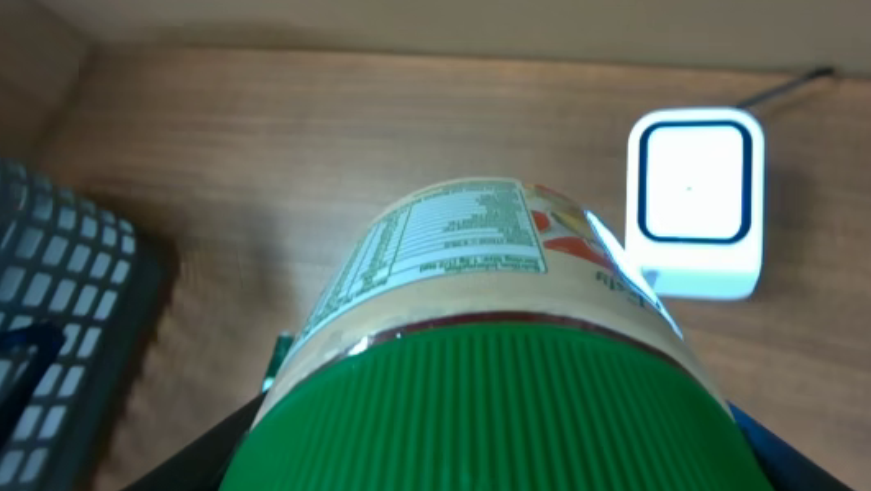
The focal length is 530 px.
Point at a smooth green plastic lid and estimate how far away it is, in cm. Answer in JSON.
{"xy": [483, 416], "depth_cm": 5.7}
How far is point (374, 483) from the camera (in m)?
0.052
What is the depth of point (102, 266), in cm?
49.8
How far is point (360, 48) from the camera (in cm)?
60.7
